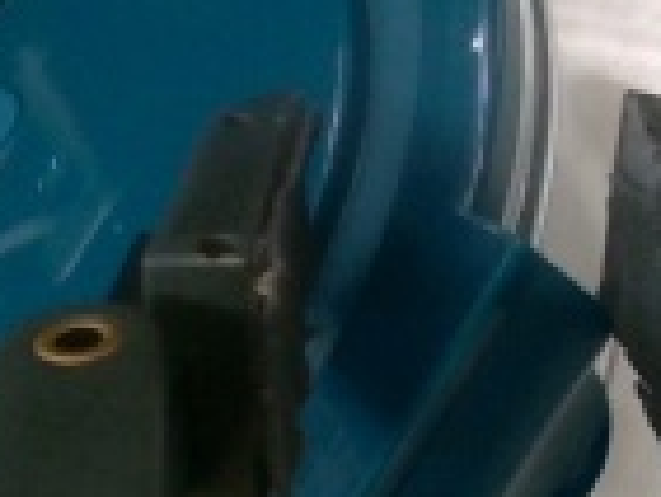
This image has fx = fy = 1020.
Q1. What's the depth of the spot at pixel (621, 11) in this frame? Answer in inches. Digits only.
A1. 16.2

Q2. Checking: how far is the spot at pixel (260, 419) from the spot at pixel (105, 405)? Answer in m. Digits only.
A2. 0.015

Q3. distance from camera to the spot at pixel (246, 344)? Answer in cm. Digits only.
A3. 7.3

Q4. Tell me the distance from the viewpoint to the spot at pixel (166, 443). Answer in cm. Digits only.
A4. 6.2

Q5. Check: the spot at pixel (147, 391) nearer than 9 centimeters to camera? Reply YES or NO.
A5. YES.

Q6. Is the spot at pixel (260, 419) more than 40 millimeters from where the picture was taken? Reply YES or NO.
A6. YES.

